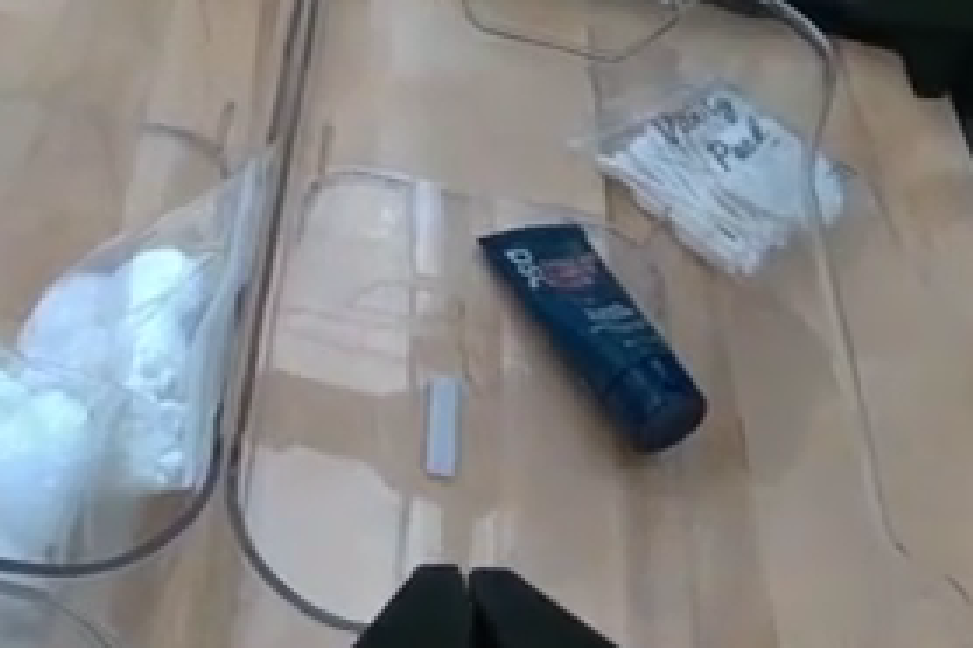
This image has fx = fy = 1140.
the on-screen vertical direction for getting the white packet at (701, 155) to the dark blue tube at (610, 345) is down
Centring the white packet horizontally in the photo means moving it to the left.
